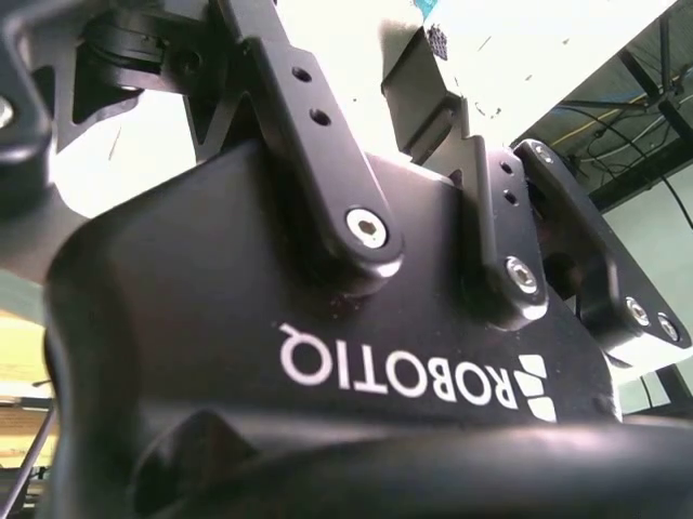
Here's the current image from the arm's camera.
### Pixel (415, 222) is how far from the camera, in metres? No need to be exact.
That's 0.10 metres.

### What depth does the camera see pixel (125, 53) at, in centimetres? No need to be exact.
Looks like 11 centimetres.

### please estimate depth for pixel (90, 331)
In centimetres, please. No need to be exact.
Its depth is about 6 centimetres.

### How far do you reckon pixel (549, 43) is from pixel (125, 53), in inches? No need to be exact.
They're about 14 inches apart.

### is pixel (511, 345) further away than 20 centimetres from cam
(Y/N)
N

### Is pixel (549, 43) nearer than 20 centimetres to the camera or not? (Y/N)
N

